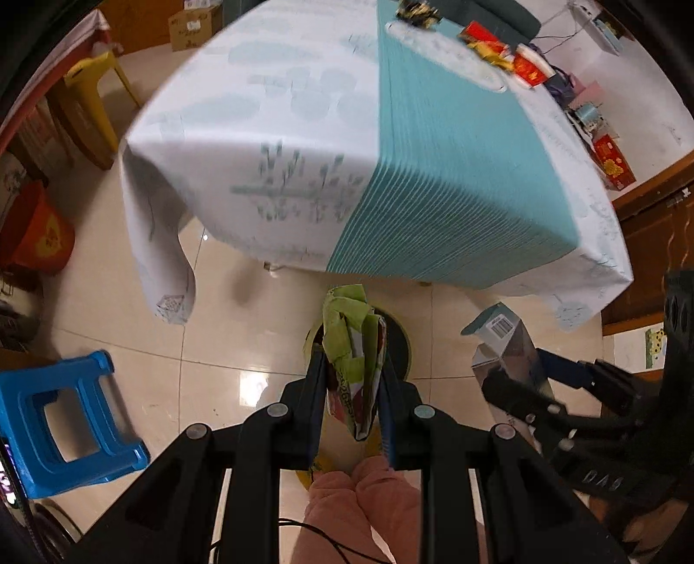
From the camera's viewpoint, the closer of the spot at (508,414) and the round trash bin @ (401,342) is the spot at (508,414).
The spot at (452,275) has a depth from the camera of 12 inches.
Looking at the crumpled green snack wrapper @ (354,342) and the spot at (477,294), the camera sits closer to the crumpled green snack wrapper @ (354,342).
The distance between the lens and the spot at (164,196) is 7 inches.
